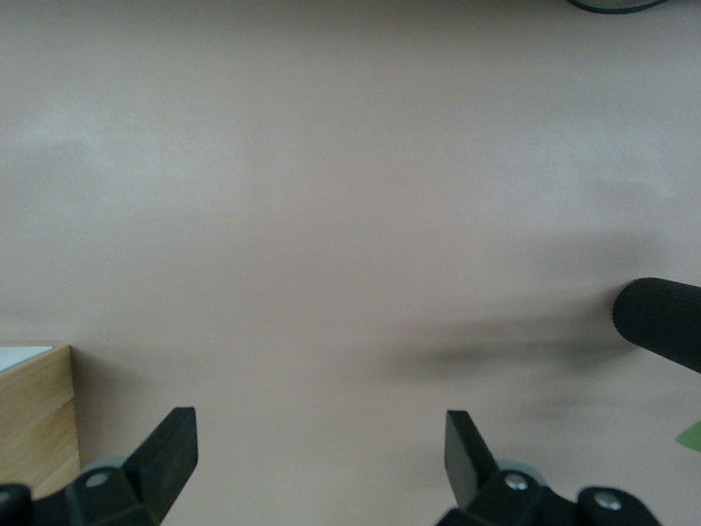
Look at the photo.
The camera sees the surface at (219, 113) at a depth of 54 cm.
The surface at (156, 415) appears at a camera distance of 59 cm.
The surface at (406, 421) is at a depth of 60 cm.
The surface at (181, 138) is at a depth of 55 cm.
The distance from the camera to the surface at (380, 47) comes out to 54 cm.
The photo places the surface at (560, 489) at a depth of 62 cm.
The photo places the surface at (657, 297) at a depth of 52 cm.
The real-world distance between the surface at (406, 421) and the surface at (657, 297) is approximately 36 cm.
